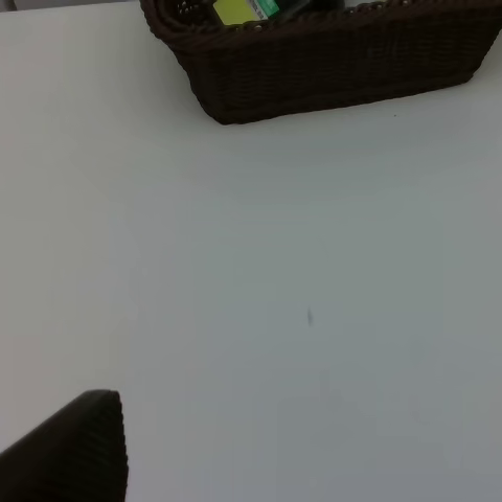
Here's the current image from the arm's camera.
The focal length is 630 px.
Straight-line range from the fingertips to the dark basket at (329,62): 41 cm.
